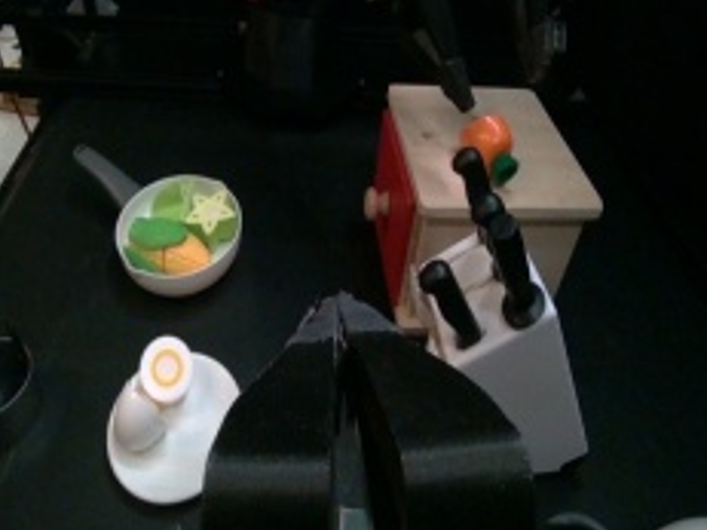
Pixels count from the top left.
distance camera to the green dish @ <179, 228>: 0.502 meters
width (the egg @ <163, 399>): 0.038 meters
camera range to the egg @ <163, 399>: 0.357 meters
